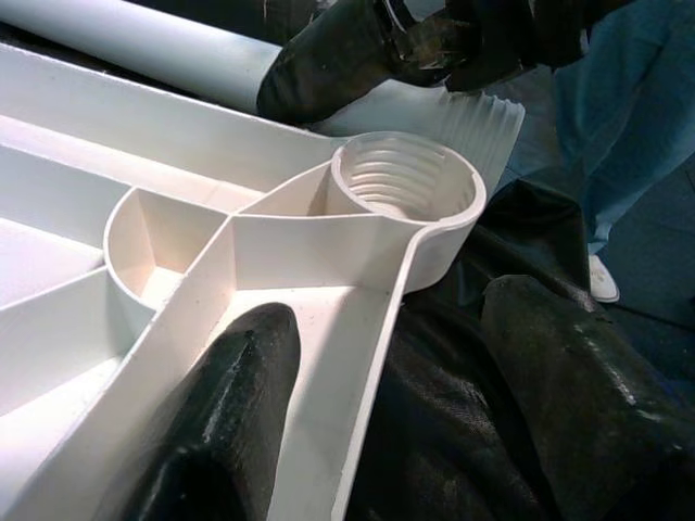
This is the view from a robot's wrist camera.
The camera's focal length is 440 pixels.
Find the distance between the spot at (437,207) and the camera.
178 mm
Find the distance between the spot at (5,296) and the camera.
133 mm
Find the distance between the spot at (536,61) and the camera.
158 mm
